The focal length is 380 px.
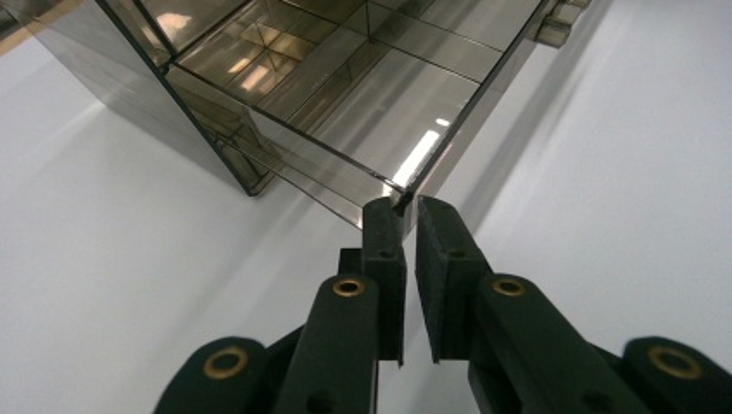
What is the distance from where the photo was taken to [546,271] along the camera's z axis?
14.1cm

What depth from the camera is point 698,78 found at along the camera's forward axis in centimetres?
17.7

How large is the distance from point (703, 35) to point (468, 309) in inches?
8.61

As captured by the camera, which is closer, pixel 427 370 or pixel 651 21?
pixel 427 370

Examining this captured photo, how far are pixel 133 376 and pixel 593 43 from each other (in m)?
0.265

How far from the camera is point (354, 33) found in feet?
0.617

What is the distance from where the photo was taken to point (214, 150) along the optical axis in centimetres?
14.2

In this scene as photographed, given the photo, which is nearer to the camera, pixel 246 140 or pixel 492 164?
pixel 246 140

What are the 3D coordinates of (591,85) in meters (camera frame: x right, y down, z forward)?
(0.111, -0.060, 0.184)

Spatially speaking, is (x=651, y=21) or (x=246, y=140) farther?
(x=651, y=21)

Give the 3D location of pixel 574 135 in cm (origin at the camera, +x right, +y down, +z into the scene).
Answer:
(9.5, -3.3, 17.0)

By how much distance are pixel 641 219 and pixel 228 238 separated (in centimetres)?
17.1

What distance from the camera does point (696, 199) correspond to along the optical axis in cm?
14.6

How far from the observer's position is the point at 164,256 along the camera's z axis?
0.167m

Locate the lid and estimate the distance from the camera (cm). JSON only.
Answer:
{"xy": [380, 111], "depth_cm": 19.4}

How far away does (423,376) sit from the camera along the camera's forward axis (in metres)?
0.128

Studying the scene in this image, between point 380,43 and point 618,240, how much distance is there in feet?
0.497

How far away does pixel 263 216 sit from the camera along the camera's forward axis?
171 mm
